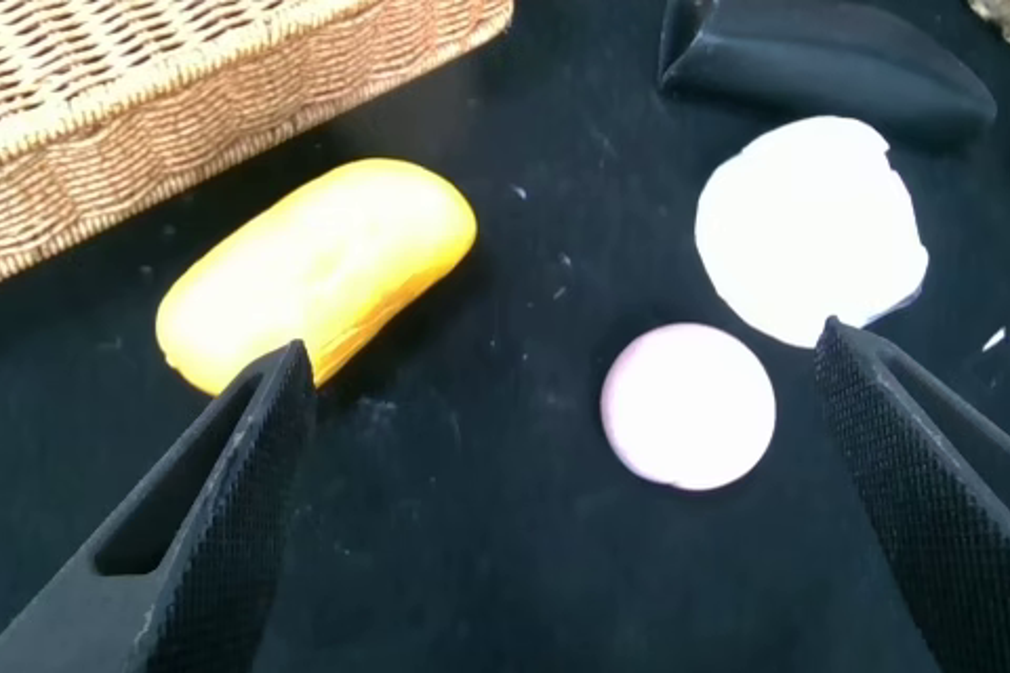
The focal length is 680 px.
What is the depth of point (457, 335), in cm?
28.3
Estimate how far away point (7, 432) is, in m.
0.233
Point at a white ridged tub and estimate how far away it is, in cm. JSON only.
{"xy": [813, 228], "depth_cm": 30.3}
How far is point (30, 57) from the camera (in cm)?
20.8
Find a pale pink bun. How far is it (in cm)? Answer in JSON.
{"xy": [689, 404], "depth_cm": 26.3}
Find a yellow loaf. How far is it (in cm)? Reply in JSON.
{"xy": [316, 270], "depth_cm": 22.5}
